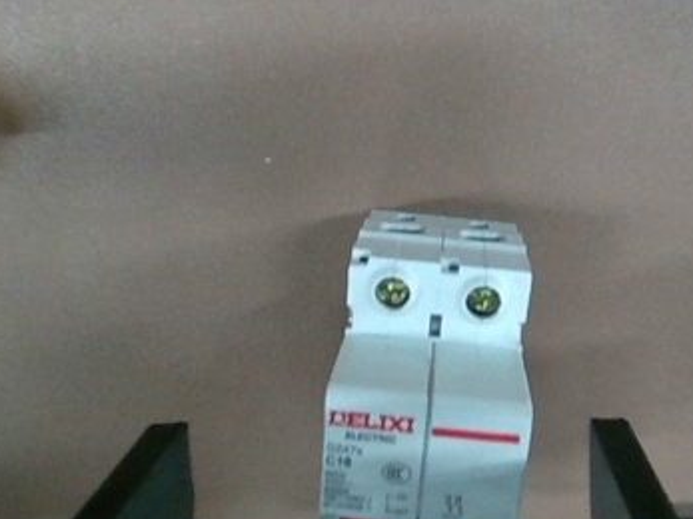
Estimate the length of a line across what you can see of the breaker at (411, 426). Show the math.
Real size ≈ 3.5 cm
Edges: (325, 421), (530, 434)
Size in pixels = sqrt((530 - 325)^2 + (434 - 421)^2) = 205 px
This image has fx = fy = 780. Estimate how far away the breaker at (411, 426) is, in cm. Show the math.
Distance from the camera = focal length * real size / size in pixels = 780 * 3.5 / 205 = 13.3 cm
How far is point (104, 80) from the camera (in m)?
0.186
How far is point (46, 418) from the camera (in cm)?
20.4
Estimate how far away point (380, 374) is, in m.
0.138
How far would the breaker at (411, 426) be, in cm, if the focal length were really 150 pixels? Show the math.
Distance from the camera = focal length * real size / size in pixels = 150 * 3.5 / 205 = 2.6 cm
